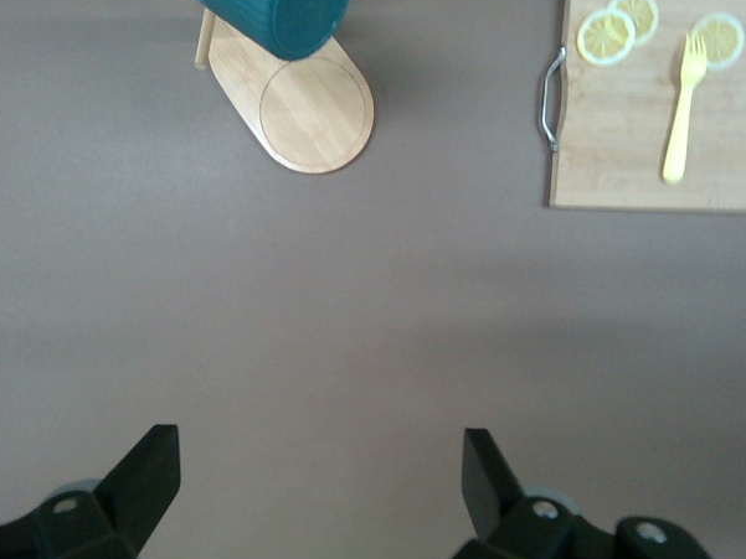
finger alignment to the cup near 268,1: 38mm to the left; 208mm up
the cup near 268,1 approach depth from the jaw tips: 127mm
